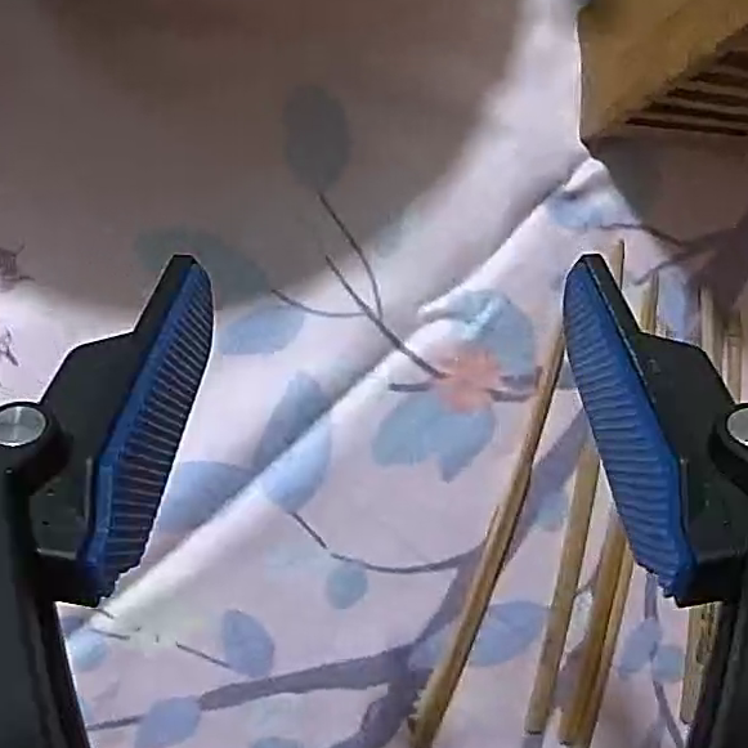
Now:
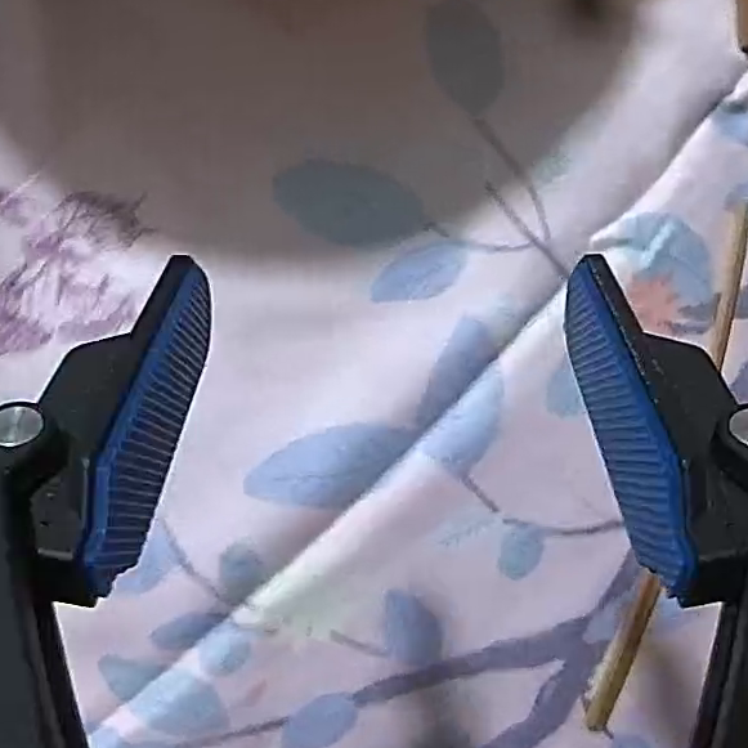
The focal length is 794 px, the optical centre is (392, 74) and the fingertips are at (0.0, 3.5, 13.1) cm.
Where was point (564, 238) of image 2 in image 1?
[395, 307]
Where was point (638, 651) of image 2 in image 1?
[459, 681]
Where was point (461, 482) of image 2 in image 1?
[293, 518]
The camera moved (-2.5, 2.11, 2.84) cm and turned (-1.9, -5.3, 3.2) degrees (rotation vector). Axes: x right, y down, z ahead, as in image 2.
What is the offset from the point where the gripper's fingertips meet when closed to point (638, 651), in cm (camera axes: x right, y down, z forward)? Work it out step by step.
Match in image 1: (459, 681)
Lens distortion: too large to triangulate
Depth ≈ 21.4 cm
Right of the camera ≈ 8.6 cm
Down from the camera ≈ 20.2 cm
Offset = (right, down, depth) − fingertips = (8.6, 20.2, 21.4) − (0.0, 3.5, 13.1) = (8.6, 16.7, 8.3) cm
Is that point where the fingertips would close? no
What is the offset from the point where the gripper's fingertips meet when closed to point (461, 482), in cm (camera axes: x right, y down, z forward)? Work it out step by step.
Match in image 1: (293, 518)
Lens distortion: too large to triangulate
Depth ≈ 22.9 cm
Right of the camera ≈ 2.2 cm
Down from the camera ≈ 13.0 cm
Offset = (right, down, depth) − fingertips = (2.2, 13.0, 22.9) − (0.0, 3.5, 13.1) = (2.2, 9.5, 9.8) cm
Is that point where the fingertips would close? no
